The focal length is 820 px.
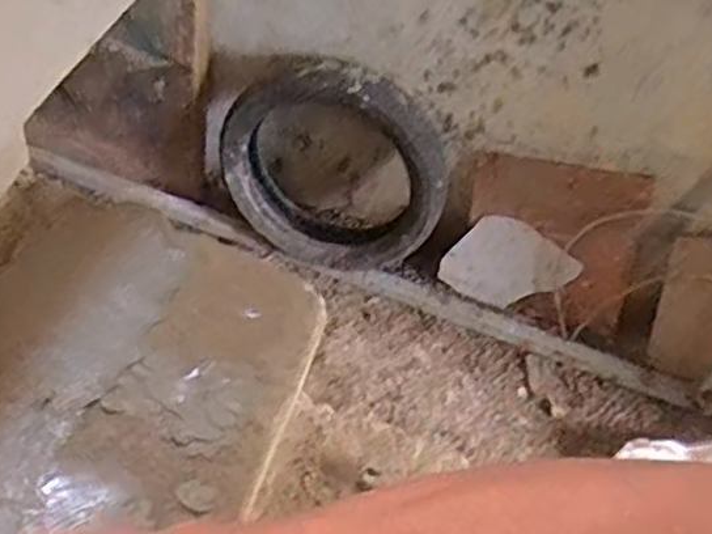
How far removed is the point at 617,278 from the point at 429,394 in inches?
18.41

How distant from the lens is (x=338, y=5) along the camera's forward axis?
4.976ft

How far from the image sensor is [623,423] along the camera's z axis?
1735mm

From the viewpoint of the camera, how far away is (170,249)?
650 mm

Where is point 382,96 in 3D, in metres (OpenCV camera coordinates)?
(0.052, -0.331, 1.588)

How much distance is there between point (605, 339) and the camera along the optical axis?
5.939 feet

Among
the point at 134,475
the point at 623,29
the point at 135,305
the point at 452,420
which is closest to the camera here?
the point at 134,475

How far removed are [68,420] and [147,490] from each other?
7.7 centimetres

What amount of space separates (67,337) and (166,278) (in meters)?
0.09

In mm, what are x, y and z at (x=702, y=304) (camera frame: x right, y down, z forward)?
(702, 76, 1691)

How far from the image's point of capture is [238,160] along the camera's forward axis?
1752mm

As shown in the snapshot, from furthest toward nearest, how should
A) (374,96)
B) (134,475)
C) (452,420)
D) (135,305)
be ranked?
(452,420) > (374,96) > (135,305) > (134,475)

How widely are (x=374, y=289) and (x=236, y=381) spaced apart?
1253 millimetres

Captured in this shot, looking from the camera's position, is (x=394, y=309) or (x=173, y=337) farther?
(x=394, y=309)

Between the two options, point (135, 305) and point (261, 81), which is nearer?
point (135, 305)

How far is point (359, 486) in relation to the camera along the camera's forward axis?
2.801ft

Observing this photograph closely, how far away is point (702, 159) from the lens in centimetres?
152.9

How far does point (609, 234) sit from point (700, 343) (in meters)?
0.29

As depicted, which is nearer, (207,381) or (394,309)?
(207,381)

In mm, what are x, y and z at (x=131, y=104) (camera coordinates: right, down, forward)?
(-492, -357, 1770)

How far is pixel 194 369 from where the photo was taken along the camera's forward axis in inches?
23.90

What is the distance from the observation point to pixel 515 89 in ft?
5.10

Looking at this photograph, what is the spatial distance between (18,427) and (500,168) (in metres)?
1.29
